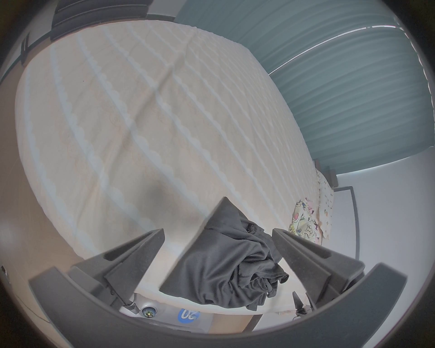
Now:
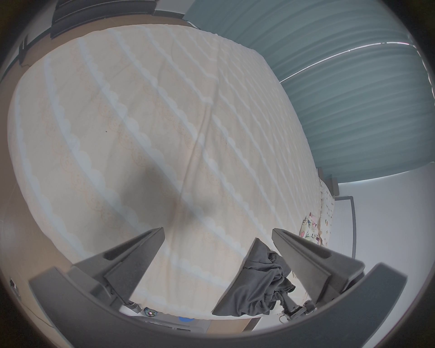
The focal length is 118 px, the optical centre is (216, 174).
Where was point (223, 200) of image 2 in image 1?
[174, 139]
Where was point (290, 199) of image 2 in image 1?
[275, 172]
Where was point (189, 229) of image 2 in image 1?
[128, 155]
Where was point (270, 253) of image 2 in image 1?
[248, 224]
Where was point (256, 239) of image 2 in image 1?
[224, 198]
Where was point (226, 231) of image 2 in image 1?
[176, 172]
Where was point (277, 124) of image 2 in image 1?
[257, 98]
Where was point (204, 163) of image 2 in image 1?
[156, 104]
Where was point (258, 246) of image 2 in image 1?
[225, 206]
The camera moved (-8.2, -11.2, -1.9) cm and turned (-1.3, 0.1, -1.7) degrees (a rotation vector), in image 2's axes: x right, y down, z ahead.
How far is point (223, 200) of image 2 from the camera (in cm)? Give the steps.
Same point in image 1: (174, 139)
Lens distortion: small
With the camera's turn undone = (174, 139) rotated by (1.3, -0.1, 1.7) degrees = (175, 135)
Parallax in y = 135 - 200 = -65 px
Pixels from centre = 135 - 174 = -39 px
Depth = (focal length * move down - pixels from centre * move ahead) / parallax = (118 * (-11.2) - (-39) * (-1.9)) / (-65) = (-1321.6 - 74.1) / (-65) = -1395.7 / (-65) = 21.5 cm
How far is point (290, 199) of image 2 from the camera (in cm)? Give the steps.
Same point in image 1: (275, 172)
Lens distortion: too large to triangulate
Estimated depth ≈ 41.7 cm
